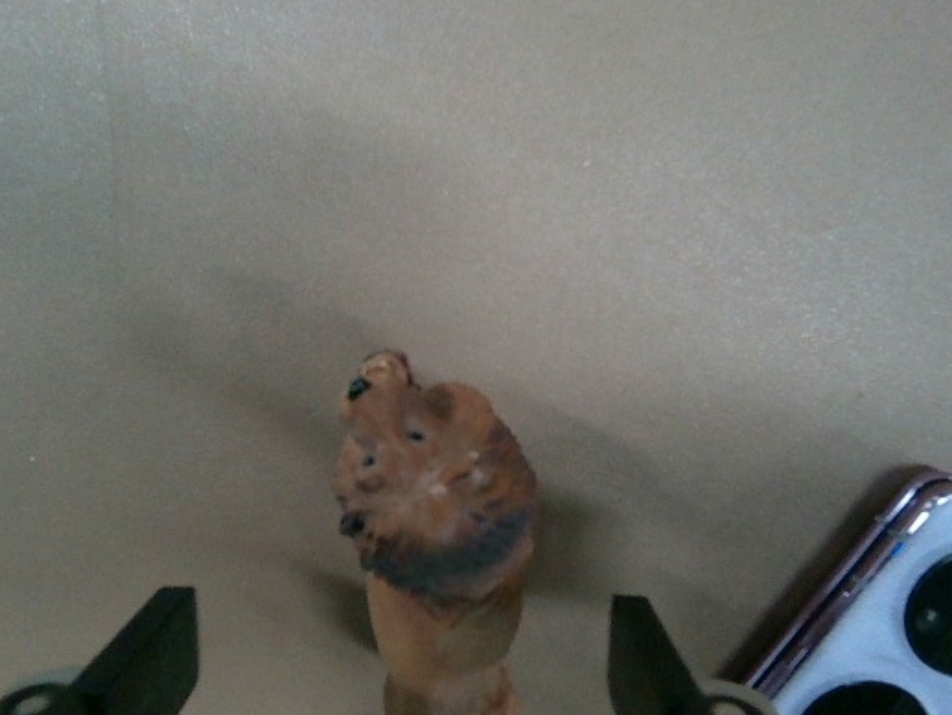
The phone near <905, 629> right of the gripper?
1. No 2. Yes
2. Yes
